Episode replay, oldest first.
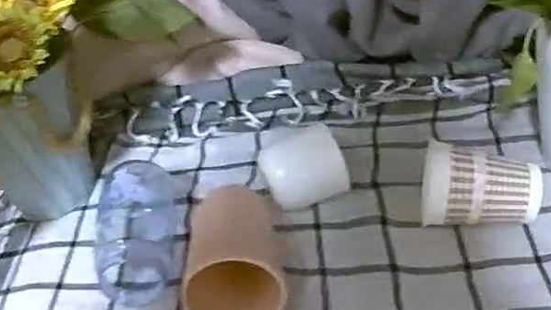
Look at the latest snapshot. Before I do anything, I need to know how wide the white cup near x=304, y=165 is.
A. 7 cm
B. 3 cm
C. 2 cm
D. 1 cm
A.
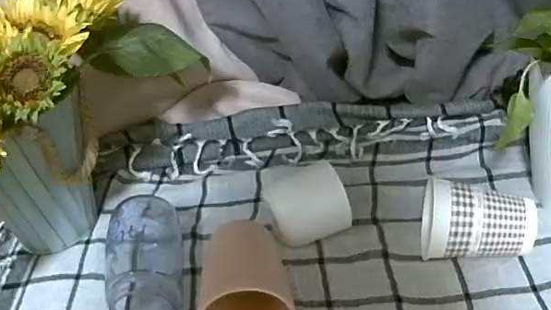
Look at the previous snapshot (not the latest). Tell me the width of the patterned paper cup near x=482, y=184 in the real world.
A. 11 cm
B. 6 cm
B.
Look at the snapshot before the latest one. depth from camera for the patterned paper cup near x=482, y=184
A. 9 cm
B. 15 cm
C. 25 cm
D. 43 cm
D.
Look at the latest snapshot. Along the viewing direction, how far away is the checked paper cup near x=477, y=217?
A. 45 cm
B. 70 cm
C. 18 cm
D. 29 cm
A.
